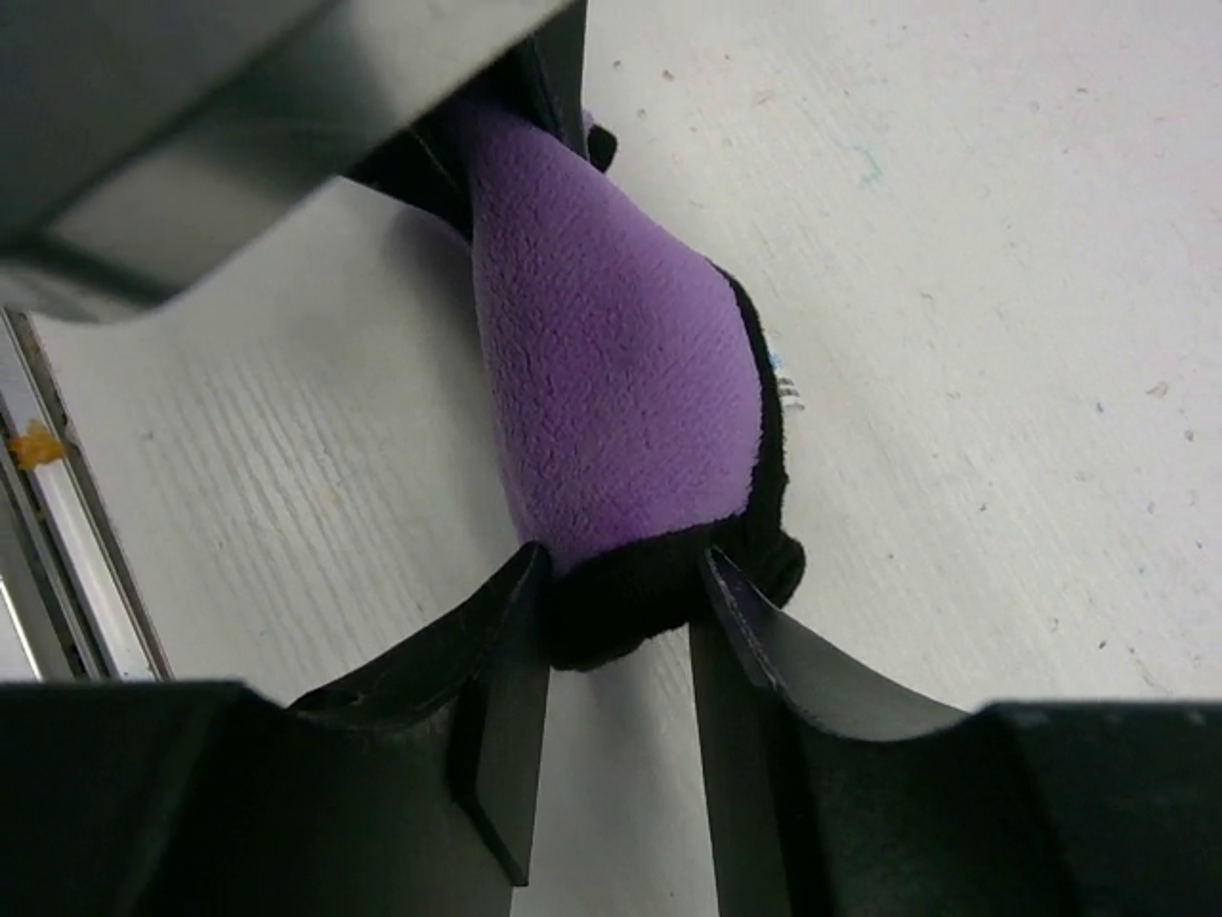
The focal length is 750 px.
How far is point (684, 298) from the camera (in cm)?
13.8
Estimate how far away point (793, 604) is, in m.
0.189
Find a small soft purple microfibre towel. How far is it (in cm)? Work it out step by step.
Pixel: (613, 333)
Endpoints: (482, 340), (737, 299)
Apparent size = sqrt((737 - 482)^2 + (340 - 299)^2) = 258 px
Real size: about 4.9 cm
Depth = focal length * real size / apparent size = 750 * 4.9 / 258 = 14.2 cm
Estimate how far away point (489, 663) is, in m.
0.086
